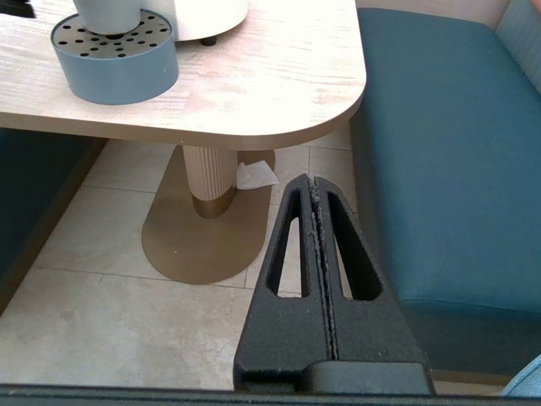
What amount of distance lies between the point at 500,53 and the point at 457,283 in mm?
886

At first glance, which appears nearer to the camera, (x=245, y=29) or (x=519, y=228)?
(x=245, y=29)

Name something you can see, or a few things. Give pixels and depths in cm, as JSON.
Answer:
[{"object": "floor", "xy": [85, 316], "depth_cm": 95.1}, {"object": "ribbed pedestal", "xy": [208, 177], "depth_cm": 104.5}]

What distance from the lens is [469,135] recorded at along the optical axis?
835 millimetres

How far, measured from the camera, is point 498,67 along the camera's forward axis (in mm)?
1054

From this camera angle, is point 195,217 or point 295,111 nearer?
point 295,111

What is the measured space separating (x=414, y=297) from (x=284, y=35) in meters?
0.455

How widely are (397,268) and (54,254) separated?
0.949m

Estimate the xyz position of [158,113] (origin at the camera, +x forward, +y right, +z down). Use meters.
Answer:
(0.372, -0.114, -0.092)

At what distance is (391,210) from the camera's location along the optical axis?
71.3cm

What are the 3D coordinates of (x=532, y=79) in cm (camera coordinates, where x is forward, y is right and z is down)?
(102.3, 75.2, -35.4)

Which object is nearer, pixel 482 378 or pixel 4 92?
pixel 4 92

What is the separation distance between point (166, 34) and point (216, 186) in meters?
0.714

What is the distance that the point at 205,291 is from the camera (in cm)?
101.2

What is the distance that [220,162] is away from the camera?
40.08 inches

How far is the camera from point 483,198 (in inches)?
27.89

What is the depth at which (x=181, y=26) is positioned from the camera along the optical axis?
43.2 centimetres

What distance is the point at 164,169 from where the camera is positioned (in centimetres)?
130.2
